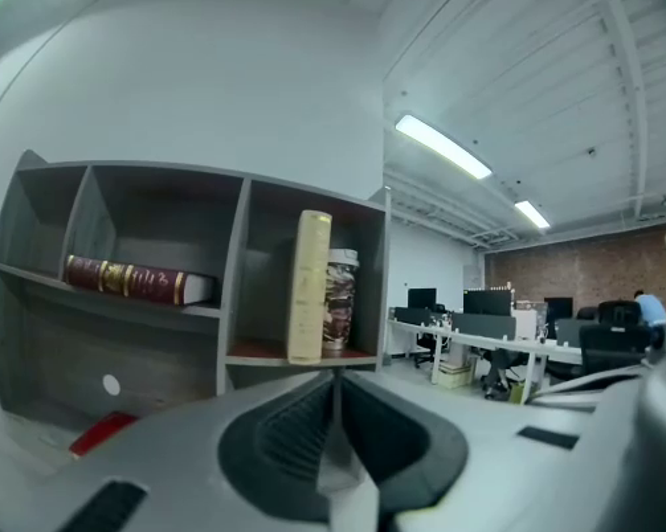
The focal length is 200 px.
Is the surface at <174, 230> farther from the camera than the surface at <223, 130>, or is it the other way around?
The surface at <223, 130>.
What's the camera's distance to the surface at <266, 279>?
Close to 40.1 centimeters.
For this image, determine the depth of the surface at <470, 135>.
Close to 169.4 centimeters.
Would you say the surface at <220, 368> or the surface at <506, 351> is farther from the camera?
It would be the surface at <506, 351>.
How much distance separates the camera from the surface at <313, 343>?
I'd estimate 26.9 centimeters.
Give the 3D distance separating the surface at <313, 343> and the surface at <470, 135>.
That's roughly 259.2 centimeters.
